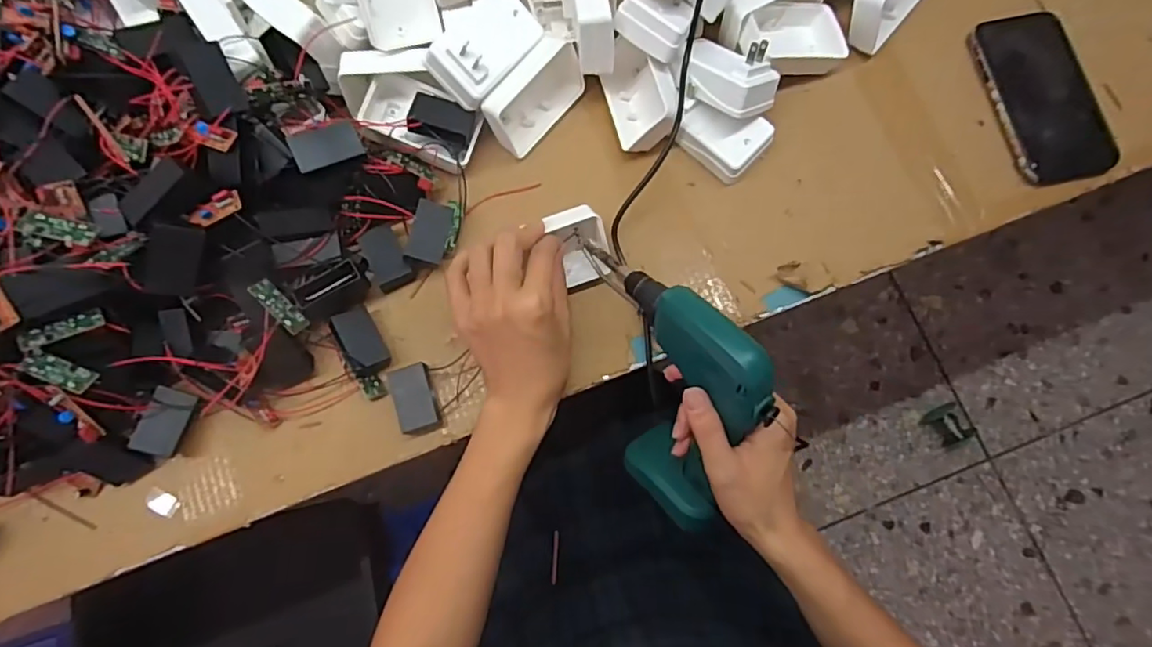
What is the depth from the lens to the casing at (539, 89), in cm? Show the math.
Edges: (575, 51), (495, 136)
Real span across the view ≈ 9.6 cm
Span in pixels = √((575 − 495)² + (136 − 51)²) = 117 px
Focal length ≈ 580 px
Distance = focal length × real span ÷ span in pixels = 580 × 9.6 ÷ 117 = 47.6 cm
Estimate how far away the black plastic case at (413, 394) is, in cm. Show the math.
Edges: (404, 367), (424, 432)
Real span across the view ≈ 5.3 cm
Span in pixels = √((424 − 404)² + (432 − 367)²) = 68 px
Distance = focal length × real span ÷ span in pixels = 580 × 5.3 ÷ 68 = 45.2 cm
